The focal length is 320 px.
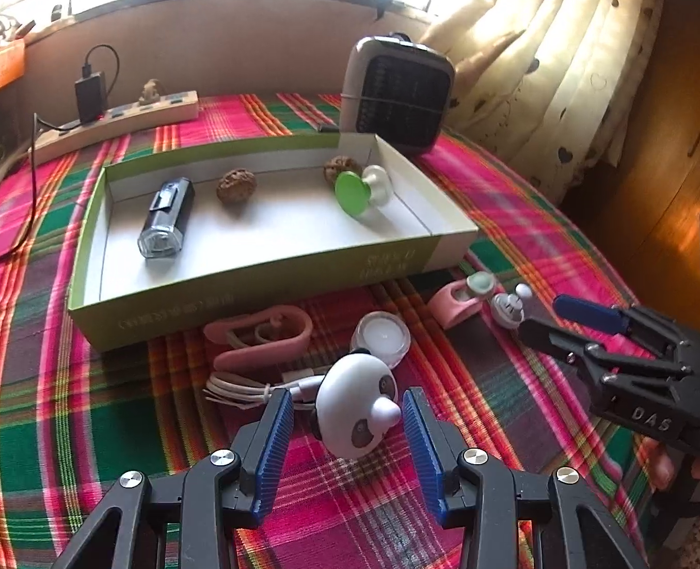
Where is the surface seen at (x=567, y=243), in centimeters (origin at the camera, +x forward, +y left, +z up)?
(31.6, -26.0, 5.5)

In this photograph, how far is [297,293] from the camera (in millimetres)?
166

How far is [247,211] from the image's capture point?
0.717 feet

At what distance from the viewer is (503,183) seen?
38.2 centimetres

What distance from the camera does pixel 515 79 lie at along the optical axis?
0.510 m

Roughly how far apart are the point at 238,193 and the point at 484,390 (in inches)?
7.98

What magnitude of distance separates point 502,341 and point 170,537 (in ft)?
0.694

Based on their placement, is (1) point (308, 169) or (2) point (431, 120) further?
(2) point (431, 120)

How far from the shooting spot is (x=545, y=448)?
0.139m

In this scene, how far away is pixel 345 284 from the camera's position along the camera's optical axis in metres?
0.181

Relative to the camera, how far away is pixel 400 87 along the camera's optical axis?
0.282 metres

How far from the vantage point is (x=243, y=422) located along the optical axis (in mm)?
124

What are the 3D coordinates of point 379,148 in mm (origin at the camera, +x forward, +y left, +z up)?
(278, -27, 128)

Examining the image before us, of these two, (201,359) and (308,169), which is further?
(308,169)

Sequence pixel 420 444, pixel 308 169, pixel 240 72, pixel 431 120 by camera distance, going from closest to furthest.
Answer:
pixel 420 444, pixel 308 169, pixel 431 120, pixel 240 72

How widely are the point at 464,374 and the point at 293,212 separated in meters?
0.159

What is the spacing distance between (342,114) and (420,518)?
1.156 feet

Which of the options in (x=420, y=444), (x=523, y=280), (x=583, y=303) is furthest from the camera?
(x=523, y=280)

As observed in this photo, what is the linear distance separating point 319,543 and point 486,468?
0.078 m

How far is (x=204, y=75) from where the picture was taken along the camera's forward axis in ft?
1.432

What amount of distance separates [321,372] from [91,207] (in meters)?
0.174

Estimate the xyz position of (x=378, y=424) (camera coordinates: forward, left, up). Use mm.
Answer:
(117, -11, -55)

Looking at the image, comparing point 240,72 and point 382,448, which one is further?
point 240,72
